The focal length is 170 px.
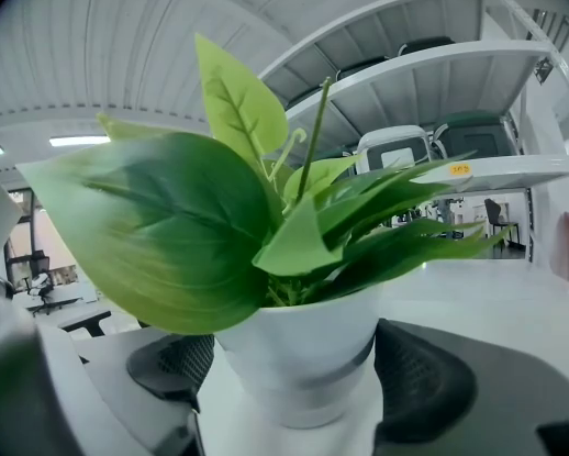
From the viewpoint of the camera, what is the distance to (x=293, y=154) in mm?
1183

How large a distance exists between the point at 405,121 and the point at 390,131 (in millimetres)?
399

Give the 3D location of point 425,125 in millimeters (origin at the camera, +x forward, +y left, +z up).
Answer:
(739, -853, 643)

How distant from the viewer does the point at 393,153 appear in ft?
1.794

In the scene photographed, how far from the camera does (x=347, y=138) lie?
3.268ft

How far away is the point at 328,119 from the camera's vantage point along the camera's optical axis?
77.2 cm

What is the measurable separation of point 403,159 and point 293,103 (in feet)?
2.215

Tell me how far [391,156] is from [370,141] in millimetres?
110

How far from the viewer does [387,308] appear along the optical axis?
203mm

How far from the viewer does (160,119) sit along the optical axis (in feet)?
6.809

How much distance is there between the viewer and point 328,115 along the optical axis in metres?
0.740

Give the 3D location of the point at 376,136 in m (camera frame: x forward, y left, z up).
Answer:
(0.584, -0.371, 0.379)

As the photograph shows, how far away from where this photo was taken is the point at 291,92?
1035 mm

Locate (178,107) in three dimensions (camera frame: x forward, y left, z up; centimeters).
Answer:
(204.4, 165.1, 189.0)

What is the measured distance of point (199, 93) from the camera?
189.6cm
